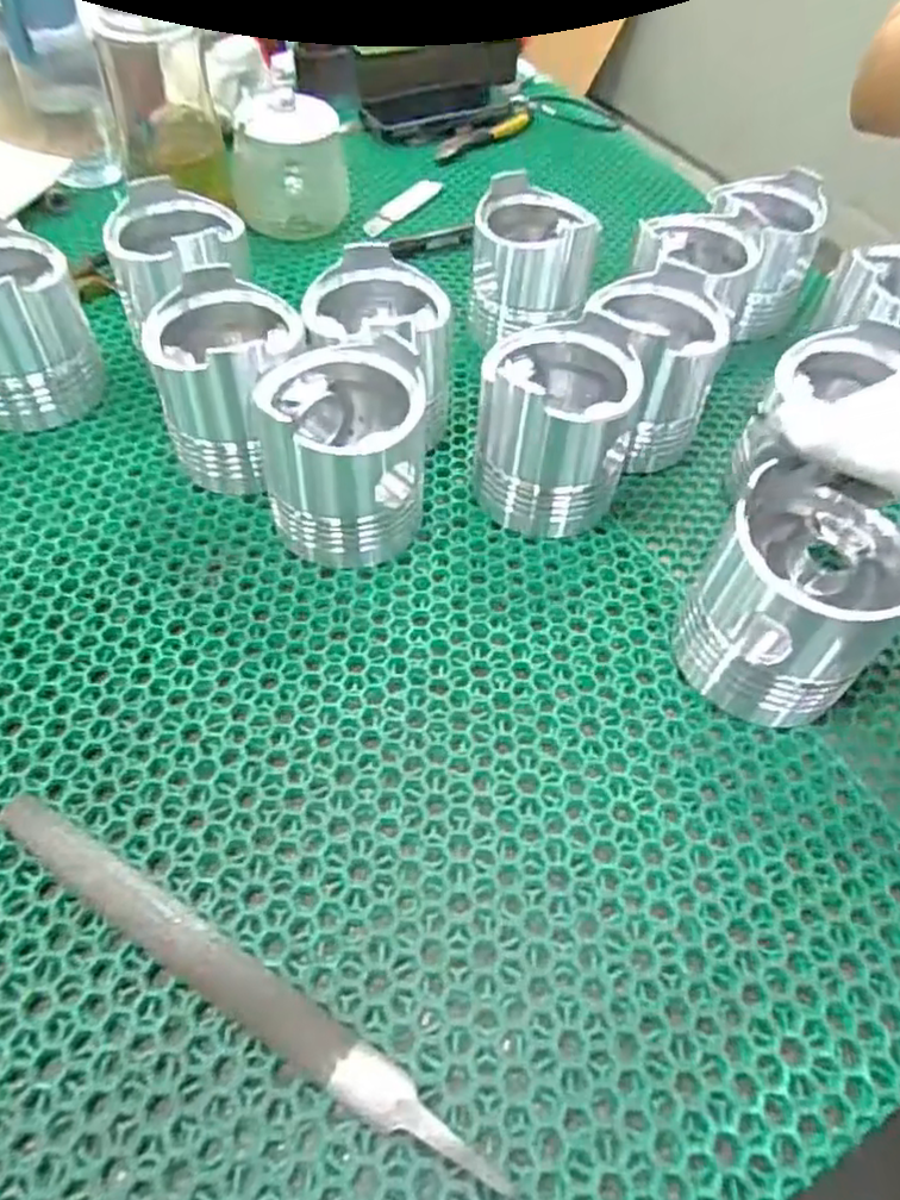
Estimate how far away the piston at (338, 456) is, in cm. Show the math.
Edges: (338, 345), (338, 569)
Physical size ≈ 12.1 cm
Size in pixels = 569 − 345 = 224 px
Focal length ≈ 770 px
Depth = focal length × physical size ÷ size in pixels = 770 × 12.1 ÷ 224 = 41.6 cm
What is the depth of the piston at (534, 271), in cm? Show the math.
Edges: (494, 175), (493, 345)
Physical size ≈ 12.2 cm
Size in pixels = √((494 − 493)² + (345 − 175)²) = 170 px
Depth = focal length × physical size ÷ size in pixels = 770 × 12.2 ÷ 170 = 55.3 cm
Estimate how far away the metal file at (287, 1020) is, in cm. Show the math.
Edges: (6, 806), (511, 1196)
Physical size ≈ 24.0 cm
Size in pixels = √((511 − 6)² + (1196 − 806)²) = 638 px
Depth = focal length × physical size ÷ size in pixels = 770 × 24.0 ÷ 638 = 29.0 cm
